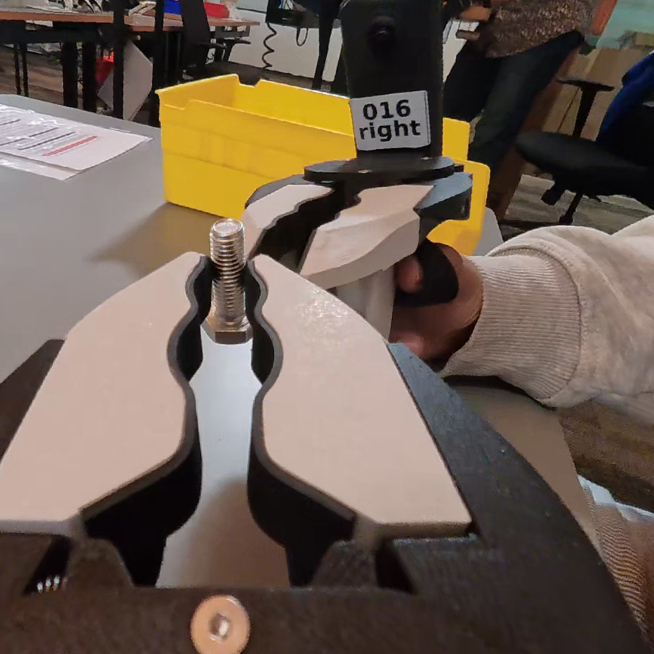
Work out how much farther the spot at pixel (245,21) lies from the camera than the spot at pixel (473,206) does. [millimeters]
3737
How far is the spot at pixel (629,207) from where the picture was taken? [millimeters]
4012
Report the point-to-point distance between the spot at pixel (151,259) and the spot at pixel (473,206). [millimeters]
253
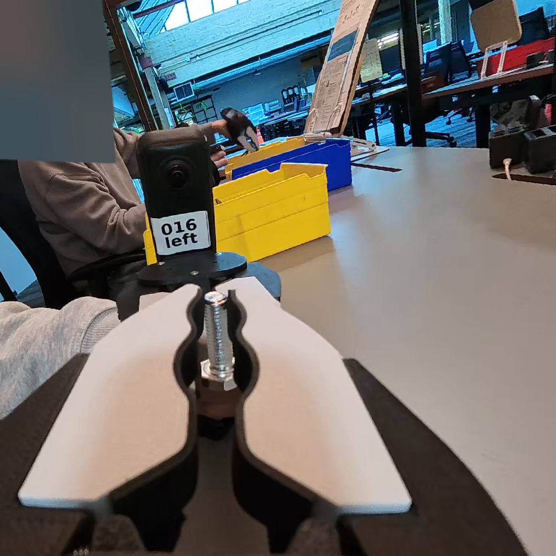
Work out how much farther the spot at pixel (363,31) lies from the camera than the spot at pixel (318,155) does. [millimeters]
240
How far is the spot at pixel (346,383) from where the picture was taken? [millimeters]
91
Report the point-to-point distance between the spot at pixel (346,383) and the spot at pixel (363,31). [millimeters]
1336
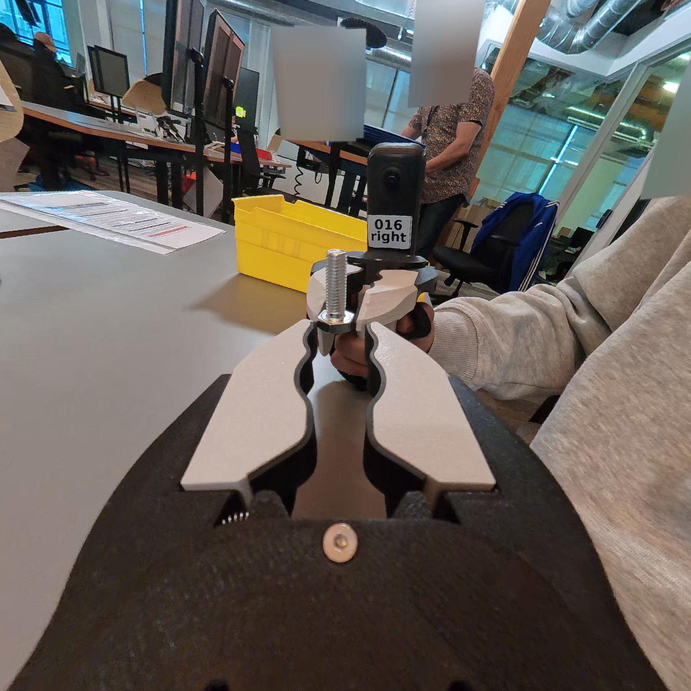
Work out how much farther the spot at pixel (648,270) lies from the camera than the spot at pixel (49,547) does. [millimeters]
139
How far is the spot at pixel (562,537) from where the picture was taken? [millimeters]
54
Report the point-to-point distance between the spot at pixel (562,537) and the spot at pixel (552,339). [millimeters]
337
